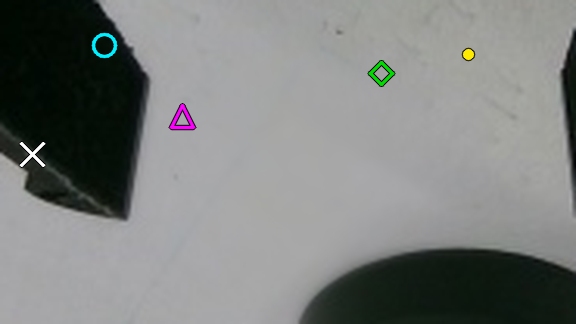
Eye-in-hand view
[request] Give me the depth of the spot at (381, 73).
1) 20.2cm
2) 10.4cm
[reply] 1)
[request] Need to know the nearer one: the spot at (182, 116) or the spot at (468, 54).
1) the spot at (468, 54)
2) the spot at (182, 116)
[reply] 1)
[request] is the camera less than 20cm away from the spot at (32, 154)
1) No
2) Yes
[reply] 2)
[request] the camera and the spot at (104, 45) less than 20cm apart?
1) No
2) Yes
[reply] 2)
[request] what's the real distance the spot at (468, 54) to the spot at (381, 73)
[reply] 2.7cm
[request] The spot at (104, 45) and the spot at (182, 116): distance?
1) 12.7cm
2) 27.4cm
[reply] 1)
